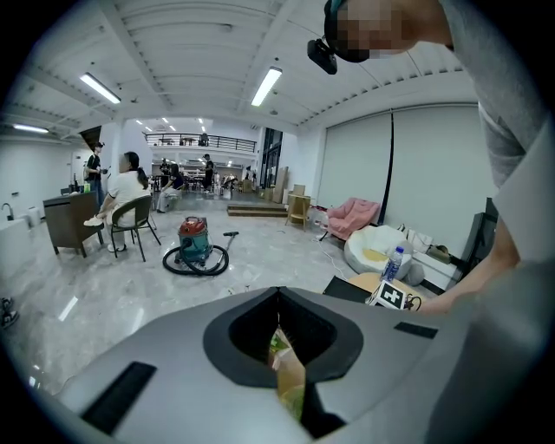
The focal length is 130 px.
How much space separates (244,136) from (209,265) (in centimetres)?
801.0

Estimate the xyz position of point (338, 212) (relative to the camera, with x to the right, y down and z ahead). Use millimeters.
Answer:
(1096, -202, 2180)

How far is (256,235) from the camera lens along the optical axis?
221.3 cm

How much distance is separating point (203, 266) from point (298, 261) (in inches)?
42.92

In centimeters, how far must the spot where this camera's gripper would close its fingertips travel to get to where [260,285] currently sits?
112.8

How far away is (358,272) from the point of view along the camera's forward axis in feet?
4.535

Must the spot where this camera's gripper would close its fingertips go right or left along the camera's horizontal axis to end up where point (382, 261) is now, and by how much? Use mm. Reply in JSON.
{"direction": "right", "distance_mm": 1241}

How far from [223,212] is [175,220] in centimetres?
134.2

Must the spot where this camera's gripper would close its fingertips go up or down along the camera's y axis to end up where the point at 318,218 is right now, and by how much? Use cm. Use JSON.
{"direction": "up", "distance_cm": 19.1}

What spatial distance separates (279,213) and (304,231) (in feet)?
3.999

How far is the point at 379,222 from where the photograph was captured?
6.350 feet

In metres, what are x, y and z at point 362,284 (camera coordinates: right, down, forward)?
(0.432, 0.302, 0.560)

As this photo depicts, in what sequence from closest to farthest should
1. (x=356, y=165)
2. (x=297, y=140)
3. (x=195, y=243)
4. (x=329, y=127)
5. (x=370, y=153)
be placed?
1. (x=195, y=243)
2. (x=370, y=153)
3. (x=356, y=165)
4. (x=329, y=127)
5. (x=297, y=140)

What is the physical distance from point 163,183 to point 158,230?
14.186 ft

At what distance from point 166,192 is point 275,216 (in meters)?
2.905

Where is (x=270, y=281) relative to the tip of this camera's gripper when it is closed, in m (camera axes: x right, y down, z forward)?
(-0.059, 0.487, 1.072)

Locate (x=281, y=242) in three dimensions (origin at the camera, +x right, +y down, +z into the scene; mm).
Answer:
(80, 290, 2082)

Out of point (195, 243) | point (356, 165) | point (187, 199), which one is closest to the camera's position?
point (195, 243)

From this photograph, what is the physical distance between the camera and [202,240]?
1.252 m

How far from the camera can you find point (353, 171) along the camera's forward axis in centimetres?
236.3

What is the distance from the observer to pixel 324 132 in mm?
2895

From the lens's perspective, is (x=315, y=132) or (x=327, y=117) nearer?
(x=327, y=117)

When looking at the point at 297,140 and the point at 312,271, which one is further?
the point at 297,140

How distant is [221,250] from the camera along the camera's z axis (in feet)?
4.827

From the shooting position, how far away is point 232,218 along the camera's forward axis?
2955 millimetres

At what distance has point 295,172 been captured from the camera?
402.6 cm

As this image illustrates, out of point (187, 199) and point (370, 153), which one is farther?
point (187, 199)
